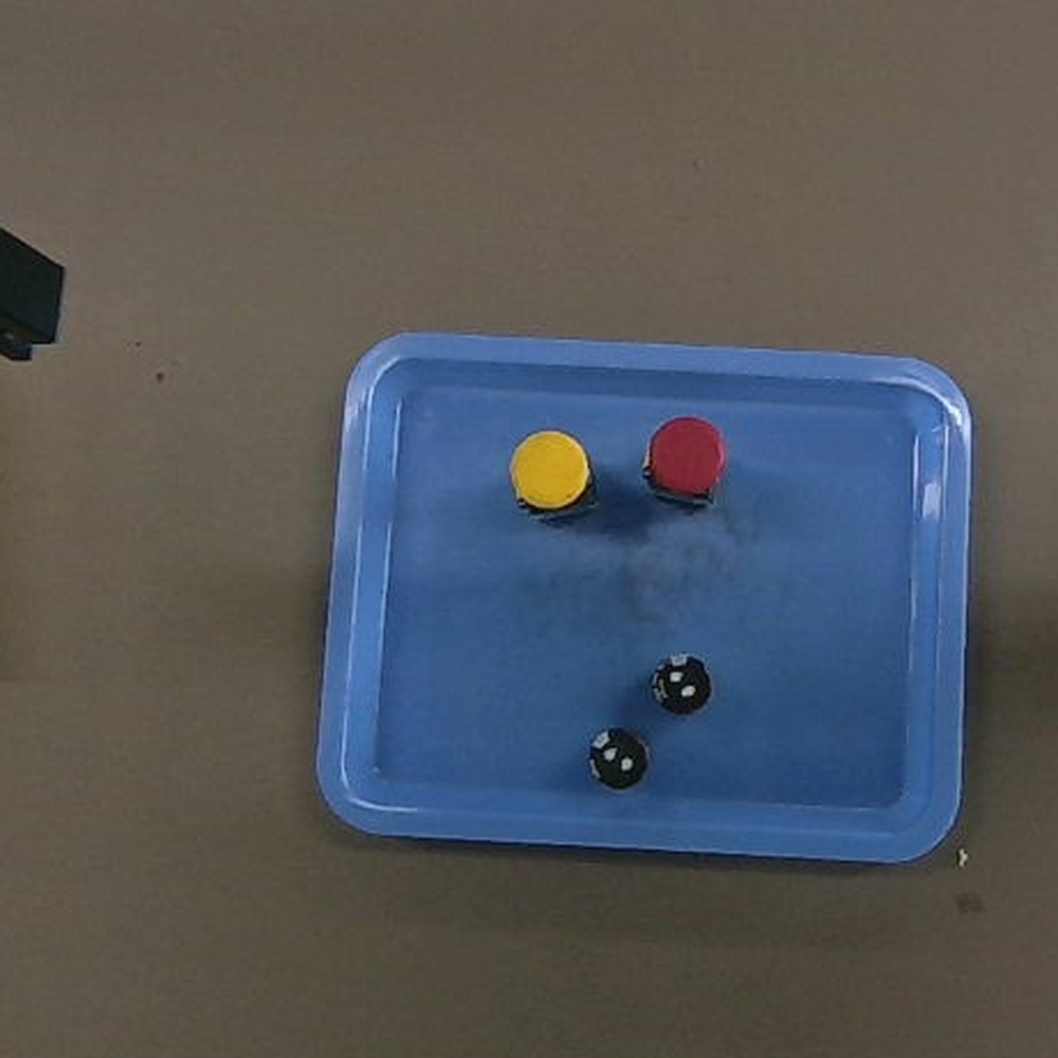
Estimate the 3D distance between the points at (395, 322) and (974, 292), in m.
0.322
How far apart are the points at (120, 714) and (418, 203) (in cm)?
32.3
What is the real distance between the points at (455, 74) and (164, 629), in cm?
34.8
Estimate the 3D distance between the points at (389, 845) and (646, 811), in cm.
14.1
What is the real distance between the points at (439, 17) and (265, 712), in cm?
40.0
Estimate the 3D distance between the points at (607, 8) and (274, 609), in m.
0.383
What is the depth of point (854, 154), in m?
0.880
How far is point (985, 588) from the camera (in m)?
0.834
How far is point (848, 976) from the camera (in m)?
0.830
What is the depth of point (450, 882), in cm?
83.9
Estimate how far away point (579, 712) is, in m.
0.847
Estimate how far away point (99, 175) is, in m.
0.880
